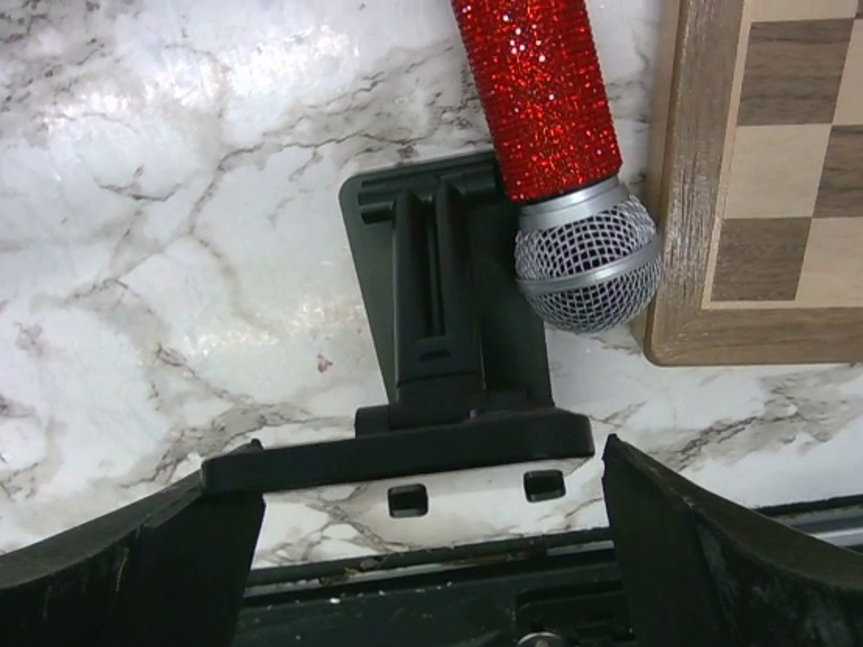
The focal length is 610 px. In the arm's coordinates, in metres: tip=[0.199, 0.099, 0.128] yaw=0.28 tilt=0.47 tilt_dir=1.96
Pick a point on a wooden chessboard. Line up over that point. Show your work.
Wooden chessboard: at (829, 156)
Where the gripper would land: (439, 428)
Gap right in the picture ≈ 0.126 m
Gap up in the picture ≈ 0.064 m
Picture right, in the arm's axes = (cos(yaw), sin(yaw)) = (cos(0.28), sin(0.28)) = (0.961, 0.276)
Picture up, in the arm's axes = (-sin(yaw), cos(yaw)) = (-0.276, 0.961)
Move = gap right × picture right + gap up × picture up = 0.126 × (0.961, 0.276) + 0.064 × (-0.276, 0.961) = (0.103, 0.096) m
New position = tip + move = (0.199, 0.099) + (0.103, 0.096) = (0.302, 0.195) m
Distance to move = √(0.103² + 0.096²) = 0.141 m
Lined up to begin with (within 0.02 m)? 0.141 ≥ 0.02, so no
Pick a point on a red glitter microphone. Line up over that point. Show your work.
Red glitter microphone: at (556, 127)
Where the gripper would land: (439, 428)
Gap right in the picture ≈ 0.033 m
Gap up in the picture ≈ 0.073 m
Picture right, in the arm's axes = (cos(yaw), sin(yaw)) = (cos(0.28), sin(0.28)) = (0.961, 0.276)
Picture up, in the arm's axes = (-sin(yaw), cos(yaw)) = (-0.276, 0.961)
Move = gap right × picture right + gap up × picture up = 0.033 × (0.961, 0.276) + 0.073 × (-0.276, 0.961) = (0.012, 0.079) m
New position = tip + move = (0.199, 0.099) + (0.012, 0.079) = (0.211, 0.178) m
Distance to move = √(0.012² + 0.079²) = 0.080 m
Lined up to begin with (within 0.02 m)? 0.080 ≥ 0.02, so no
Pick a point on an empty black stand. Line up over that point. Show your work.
Empty black stand: at (455, 312)
Where the gripper would land: (439, 428)
Gap right in the picture ≈ 0.003 m
Gap up in the picture ≈ 0.023 m
Picture right, in the arm's axes = (cos(yaw), sin(yaw)) = (cos(0.28), sin(0.28)) = (0.961, 0.276)
Picture up, in the arm's axes = (-sin(yaw), cos(yaw)) = (-0.276, 0.961)
Move = gap right × picture right + gap up × picture up = 0.003 × (0.961, 0.276) + 0.023 × (-0.276, 0.961) = (-0.003, 0.023) m
New position = tip + move = (0.199, 0.099) + (-0.003, 0.023) = (0.196, 0.122) m
Distance to move = √((-0.003)² + 0.023²) = 0.023 m
Lined up to begin with (within 0.02 m)? 0.023 ≥ 0.02, so no
